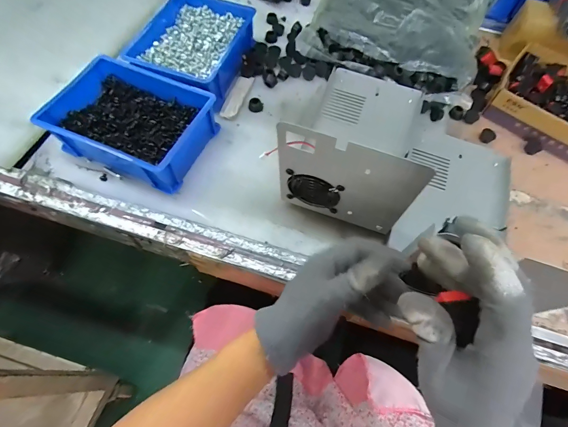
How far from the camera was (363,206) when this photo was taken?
38.0cm

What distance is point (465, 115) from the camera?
51.2cm

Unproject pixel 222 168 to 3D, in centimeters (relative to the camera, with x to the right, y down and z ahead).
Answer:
(-9.0, -6.7, 47.4)

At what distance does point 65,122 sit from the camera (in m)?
0.456

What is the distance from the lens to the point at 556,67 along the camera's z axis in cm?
50.0

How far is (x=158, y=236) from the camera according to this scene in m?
0.422

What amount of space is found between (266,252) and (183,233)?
0.114 m

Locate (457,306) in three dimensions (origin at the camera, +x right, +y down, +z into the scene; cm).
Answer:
(11.4, 6.1, 19.3)

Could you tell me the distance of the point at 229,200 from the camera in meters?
0.452

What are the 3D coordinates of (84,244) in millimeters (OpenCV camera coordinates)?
(-692, 110, 1137)

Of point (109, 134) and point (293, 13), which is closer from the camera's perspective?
point (109, 134)

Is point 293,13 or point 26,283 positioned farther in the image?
point 26,283

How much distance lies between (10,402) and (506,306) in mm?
1165

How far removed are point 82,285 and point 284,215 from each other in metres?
1.111

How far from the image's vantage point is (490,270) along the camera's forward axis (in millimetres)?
158

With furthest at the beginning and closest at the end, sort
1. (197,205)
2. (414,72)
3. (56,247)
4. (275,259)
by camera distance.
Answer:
(56,247) > (414,72) > (197,205) > (275,259)

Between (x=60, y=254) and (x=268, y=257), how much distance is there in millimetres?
1036

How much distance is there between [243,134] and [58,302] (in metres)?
1.141

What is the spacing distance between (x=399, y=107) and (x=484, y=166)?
0.162m

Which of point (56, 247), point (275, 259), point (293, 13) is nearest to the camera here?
point (275, 259)

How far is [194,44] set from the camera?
54.5cm

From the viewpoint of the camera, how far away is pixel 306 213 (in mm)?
438

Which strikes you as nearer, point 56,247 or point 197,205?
point 197,205
